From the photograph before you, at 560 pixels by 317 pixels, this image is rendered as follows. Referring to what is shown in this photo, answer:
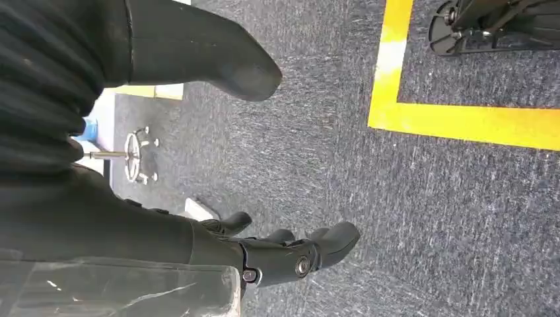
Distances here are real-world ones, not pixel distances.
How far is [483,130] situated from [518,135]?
0.048 metres

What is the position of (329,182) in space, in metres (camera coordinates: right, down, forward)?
(0.127, 0.057, 0.745)

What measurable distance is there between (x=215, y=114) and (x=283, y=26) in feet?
1.456

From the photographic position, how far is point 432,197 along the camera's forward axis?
562mm

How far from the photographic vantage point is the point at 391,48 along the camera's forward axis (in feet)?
1.991

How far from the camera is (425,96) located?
1.851 feet

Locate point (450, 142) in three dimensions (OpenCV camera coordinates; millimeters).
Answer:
(321, -34, 535)

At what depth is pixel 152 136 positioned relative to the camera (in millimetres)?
1603

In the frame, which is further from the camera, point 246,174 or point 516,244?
point 246,174

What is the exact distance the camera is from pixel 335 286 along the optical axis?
0.746 metres

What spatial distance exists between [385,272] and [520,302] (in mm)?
236

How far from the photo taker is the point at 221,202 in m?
1.121

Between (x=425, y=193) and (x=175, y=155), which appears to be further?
(x=175, y=155)

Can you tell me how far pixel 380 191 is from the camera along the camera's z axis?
64.2 cm

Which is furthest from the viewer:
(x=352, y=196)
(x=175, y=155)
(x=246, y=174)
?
(x=175, y=155)

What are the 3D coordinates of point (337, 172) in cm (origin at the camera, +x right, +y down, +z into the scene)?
(14.3, 3.1, 72.5)

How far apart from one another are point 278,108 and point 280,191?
9.90 inches

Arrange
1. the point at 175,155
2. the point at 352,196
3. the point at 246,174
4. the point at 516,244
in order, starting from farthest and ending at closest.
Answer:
the point at 175,155 → the point at 246,174 → the point at 352,196 → the point at 516,244

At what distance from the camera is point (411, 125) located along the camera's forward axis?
1.927 ft

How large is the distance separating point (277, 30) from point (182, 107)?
66.4 cm

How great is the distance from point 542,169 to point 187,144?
1201mm

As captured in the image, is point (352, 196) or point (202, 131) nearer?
point (352, 196)

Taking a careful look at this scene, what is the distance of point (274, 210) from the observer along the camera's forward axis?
0.906 meters
